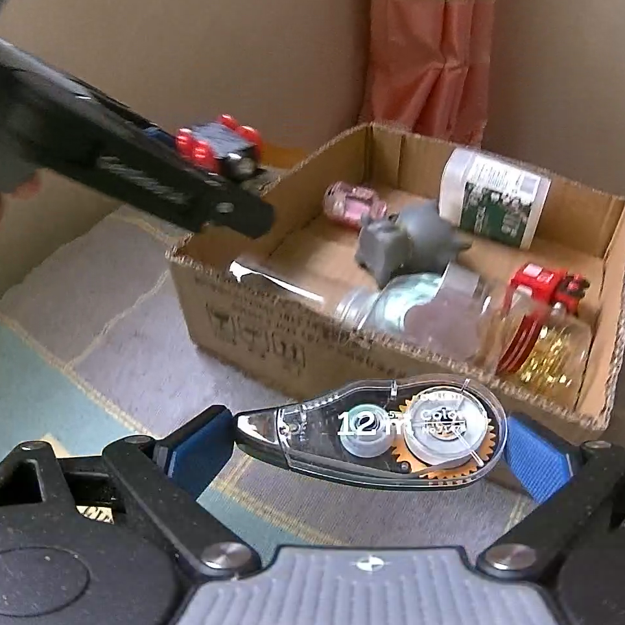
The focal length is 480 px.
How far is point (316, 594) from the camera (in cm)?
5.1
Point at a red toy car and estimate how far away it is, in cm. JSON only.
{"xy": [546, 283], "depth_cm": 30.6}
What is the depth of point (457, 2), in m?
0.714
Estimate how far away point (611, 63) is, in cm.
91.1
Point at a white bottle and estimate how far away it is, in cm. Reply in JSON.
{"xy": [495, 196], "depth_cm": 36.0}
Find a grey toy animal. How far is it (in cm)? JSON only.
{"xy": [405, 241], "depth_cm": 32.2}
